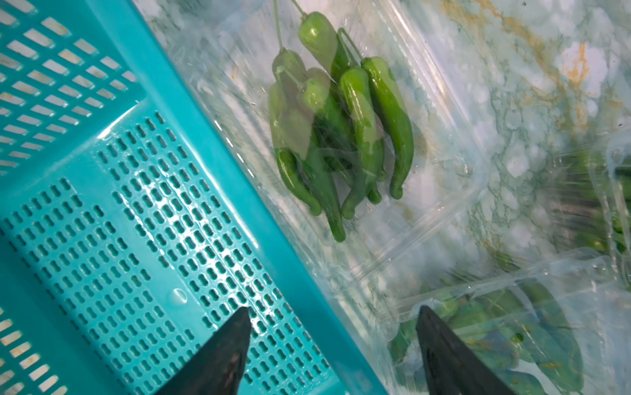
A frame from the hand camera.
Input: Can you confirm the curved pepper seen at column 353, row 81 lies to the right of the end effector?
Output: Yes
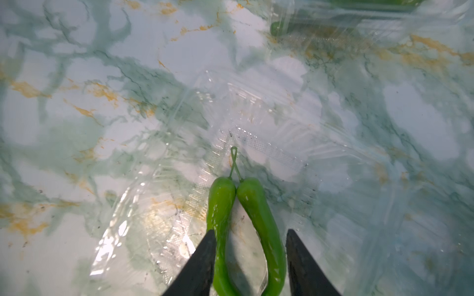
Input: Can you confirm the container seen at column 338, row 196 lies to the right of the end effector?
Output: Yes
